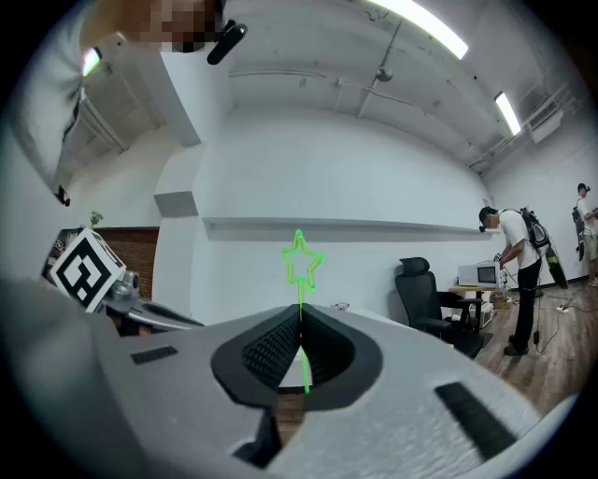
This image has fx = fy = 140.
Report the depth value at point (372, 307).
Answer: 1100 millimeters
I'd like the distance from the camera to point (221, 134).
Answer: 1297 millimeters
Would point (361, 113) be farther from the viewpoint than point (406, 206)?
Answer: yes
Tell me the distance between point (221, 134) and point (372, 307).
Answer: 2394 millimeters
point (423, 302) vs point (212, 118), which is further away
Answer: point (212, 118)
